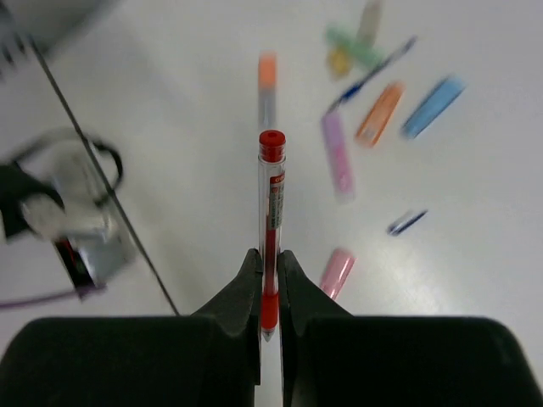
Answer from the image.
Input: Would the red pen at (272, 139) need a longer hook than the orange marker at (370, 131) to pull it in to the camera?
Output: no
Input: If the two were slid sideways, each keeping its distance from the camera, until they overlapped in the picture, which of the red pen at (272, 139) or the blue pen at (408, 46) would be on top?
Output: the red pen
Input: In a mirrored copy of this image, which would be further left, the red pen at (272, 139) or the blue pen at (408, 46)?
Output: the blue pen
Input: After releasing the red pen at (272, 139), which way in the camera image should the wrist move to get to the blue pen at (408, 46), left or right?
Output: right
